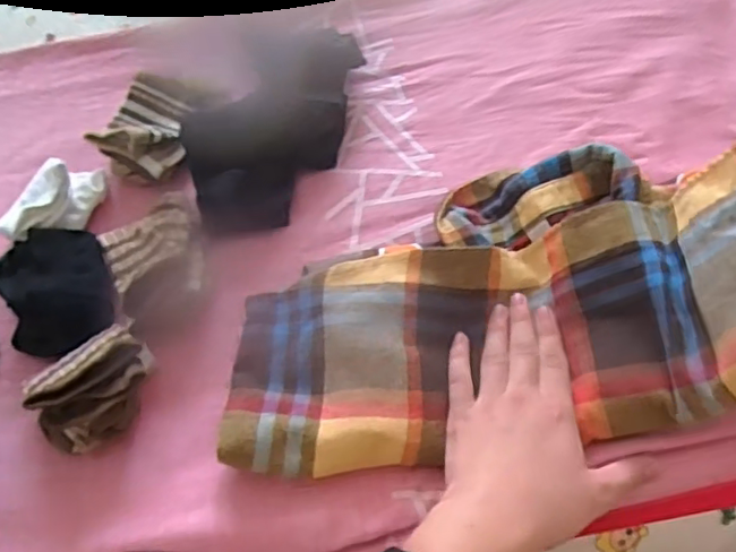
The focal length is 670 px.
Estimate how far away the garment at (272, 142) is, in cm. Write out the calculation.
Edges: (352, 34), (204, 220)
Physical size ≈ 21.5 cm
Size in the image = √((352 − 204)² + (220 − 34)²) = 238 px
Depth = focal length × physical size ÷ size in the image = 670 × 21.5 ÷ 238 = 60.5 cm
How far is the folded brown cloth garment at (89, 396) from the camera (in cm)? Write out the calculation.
Edges: (40, 428), (152, 354)
Physical size ≈ 9.6 cm
Size in the image = √((152 − 40)² + (428 − 354)²) = 134 px
Depth = focal length × physical size ÷ size in the image = 670 × 9.6 ÷ 134 = 48.0 cm
